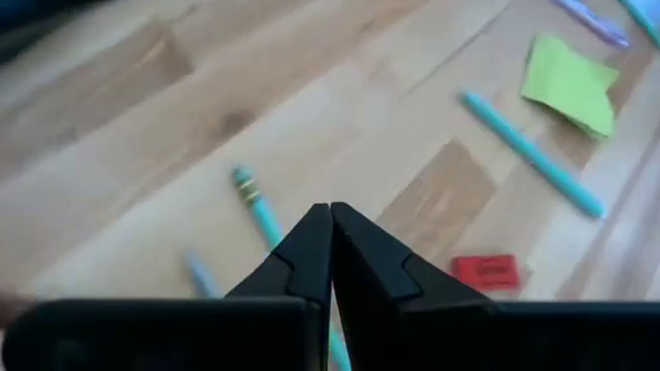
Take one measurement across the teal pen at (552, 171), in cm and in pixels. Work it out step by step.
Actual size ≈ 13.8 cm
Edges: (463, 93), (604, 216)
Size in the image = sqrt((604 - 463)^2 + (216 - 93)^2) = 187 px
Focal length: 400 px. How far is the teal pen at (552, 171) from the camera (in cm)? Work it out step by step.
Distance from the camera = focal length * actual size / size in the image = 400 * 13.8 / 187 = 29.5 cm
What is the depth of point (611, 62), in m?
0.367
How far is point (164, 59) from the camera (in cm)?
22.2
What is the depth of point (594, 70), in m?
0.340
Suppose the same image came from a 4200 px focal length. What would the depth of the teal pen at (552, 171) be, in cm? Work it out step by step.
Distance from the camera = focal length * actual size / size in the image = 4200 * 13.8 / 187 = 309.9 cm
